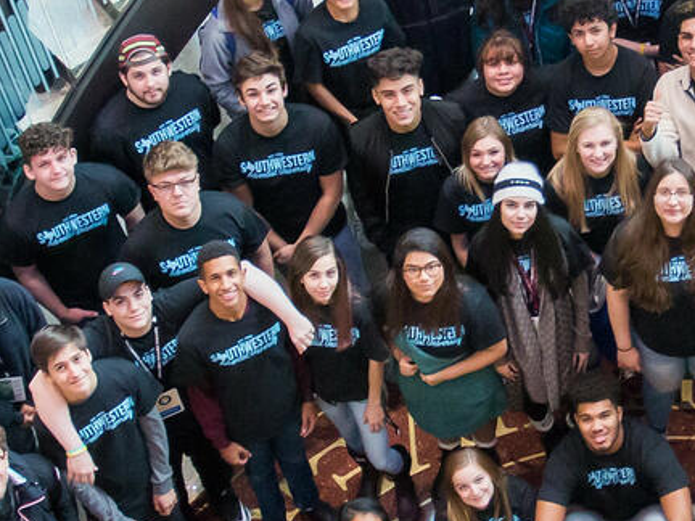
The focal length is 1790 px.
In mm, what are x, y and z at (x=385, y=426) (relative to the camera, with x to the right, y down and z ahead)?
(149, 639, 6857)

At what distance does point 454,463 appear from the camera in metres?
5.88

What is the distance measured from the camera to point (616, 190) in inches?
249

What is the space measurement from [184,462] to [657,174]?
225 cm

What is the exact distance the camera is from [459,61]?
754 centimetres

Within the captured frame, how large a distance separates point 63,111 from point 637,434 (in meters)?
2.55

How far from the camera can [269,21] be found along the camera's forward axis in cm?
702

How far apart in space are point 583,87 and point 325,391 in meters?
1.50

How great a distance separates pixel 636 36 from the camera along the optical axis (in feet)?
24.0

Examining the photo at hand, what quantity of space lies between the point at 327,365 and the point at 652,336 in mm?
1177

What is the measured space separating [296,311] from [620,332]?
1.20 m

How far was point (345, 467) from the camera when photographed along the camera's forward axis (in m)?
7.35

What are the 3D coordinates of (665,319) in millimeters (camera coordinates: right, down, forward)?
(1138, 210, 6320)

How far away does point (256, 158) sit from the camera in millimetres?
6685

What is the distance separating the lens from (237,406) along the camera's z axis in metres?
6.27

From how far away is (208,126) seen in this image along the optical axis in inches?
271

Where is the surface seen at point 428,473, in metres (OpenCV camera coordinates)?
(0.33, 0.86, 7.19)
